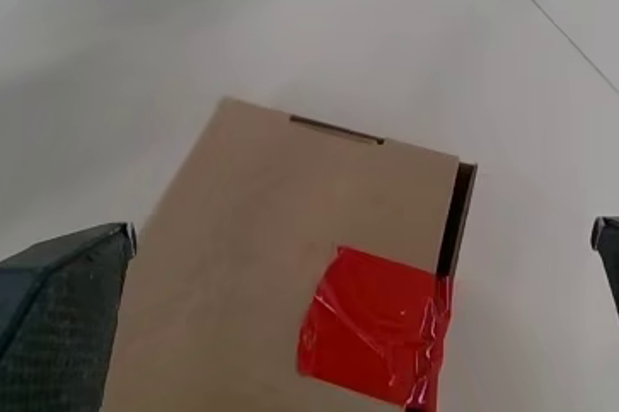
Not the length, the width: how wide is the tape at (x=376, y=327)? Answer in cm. Roughly 4 cm
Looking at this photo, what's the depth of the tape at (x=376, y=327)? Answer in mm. Roughly 184 mm
